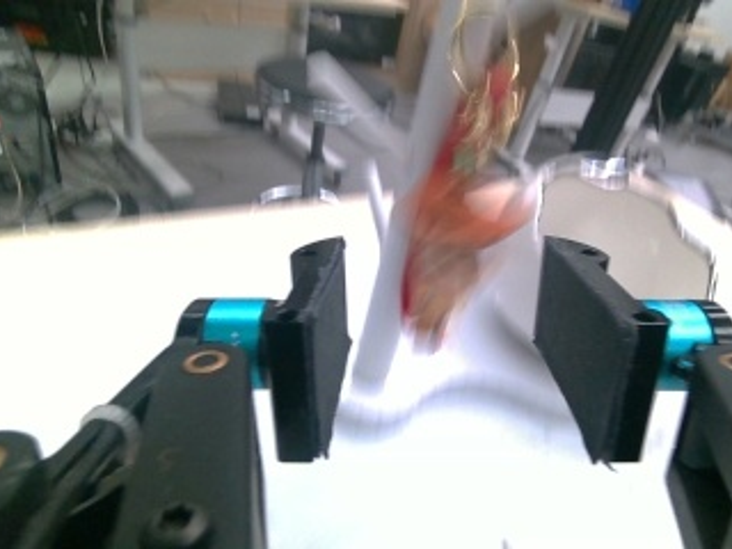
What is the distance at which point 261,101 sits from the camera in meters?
2.15

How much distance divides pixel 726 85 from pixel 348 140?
3198mm

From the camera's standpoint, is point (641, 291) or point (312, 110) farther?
point (312, 110)

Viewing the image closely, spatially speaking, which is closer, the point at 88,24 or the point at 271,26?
the point at 271,26

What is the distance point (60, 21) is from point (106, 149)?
0.87m

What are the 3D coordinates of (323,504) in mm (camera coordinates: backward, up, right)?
(-218, -101, -18)

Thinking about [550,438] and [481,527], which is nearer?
[481,527]

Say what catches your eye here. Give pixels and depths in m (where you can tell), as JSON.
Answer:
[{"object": "blurred ornament", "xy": [460, 236], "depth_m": 0.167}, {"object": "post", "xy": [408, 218]}, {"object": "bowl", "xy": [616, 223], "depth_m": 0.319}]

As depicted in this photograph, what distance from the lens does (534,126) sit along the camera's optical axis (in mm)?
2216

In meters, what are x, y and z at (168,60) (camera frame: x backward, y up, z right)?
(-1.593, 0.670, -0.616)

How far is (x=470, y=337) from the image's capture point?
0.31 metres

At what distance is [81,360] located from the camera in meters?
0.26

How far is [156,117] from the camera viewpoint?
1.96 metres

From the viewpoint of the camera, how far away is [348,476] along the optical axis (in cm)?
23.1

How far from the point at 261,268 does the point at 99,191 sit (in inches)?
52.27

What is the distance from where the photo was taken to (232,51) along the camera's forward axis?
167.3cm

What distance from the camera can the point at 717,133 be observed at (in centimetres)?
351.1

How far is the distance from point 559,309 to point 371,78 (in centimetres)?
115.9
